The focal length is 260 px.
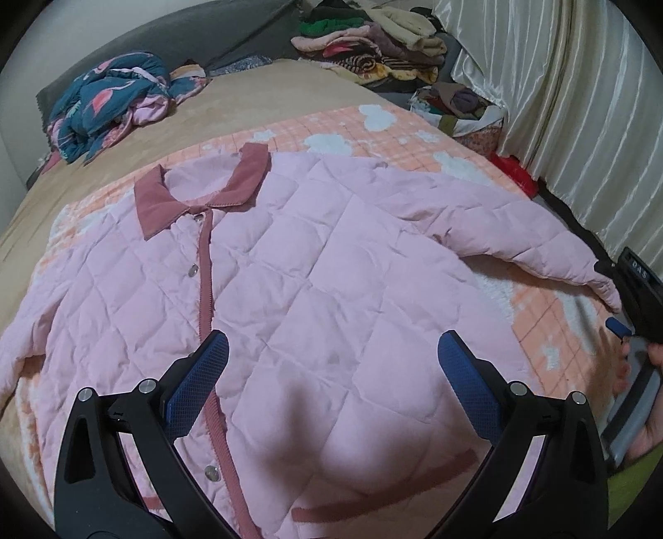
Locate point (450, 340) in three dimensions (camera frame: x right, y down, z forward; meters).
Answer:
(0.052, 0.033, 0.099)

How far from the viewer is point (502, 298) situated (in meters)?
0.24

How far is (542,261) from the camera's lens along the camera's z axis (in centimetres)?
22.6

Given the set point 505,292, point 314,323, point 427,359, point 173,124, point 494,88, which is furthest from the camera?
point 494,88

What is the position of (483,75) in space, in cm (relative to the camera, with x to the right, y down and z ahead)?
(98.6, -122.0, 109.0)

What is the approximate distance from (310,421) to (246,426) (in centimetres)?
4.8

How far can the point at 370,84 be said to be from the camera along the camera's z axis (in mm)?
1209

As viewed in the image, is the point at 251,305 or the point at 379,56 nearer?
the point at 251,305

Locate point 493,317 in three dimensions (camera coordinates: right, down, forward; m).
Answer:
(0.147, 0.048, 0.194)

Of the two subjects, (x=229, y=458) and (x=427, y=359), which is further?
(x=427, y=359)

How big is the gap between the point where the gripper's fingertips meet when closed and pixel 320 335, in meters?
0.07

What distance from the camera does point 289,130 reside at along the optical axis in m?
0.51

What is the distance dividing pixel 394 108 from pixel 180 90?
38.68 inches

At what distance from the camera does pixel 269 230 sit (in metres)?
0.28

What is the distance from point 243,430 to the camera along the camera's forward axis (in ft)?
0.49

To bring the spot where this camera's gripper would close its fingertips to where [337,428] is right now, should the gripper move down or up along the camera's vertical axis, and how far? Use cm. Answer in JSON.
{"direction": "down", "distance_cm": 8.2}

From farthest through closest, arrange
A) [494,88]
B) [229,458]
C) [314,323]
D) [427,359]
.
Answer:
1. [494,88]
2. [314,323]
3. [427,359]
4. [229,458]

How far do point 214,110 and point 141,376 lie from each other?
806 millimetres

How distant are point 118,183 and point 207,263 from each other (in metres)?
0.44

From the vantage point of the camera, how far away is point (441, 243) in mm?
250

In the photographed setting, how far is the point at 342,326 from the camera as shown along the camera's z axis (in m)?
0.20

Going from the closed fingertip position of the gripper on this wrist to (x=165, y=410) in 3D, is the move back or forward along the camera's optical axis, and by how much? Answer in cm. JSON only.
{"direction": "back", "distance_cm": 7.5}

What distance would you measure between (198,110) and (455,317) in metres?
0.96

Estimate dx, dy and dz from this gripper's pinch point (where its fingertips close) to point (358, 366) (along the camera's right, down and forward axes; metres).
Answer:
(0.021, 0.043, 0.053)

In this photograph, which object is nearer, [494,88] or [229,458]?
[229,458]

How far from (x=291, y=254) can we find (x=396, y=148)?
329 mm

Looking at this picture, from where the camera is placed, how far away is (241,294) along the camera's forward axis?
228 millimetres
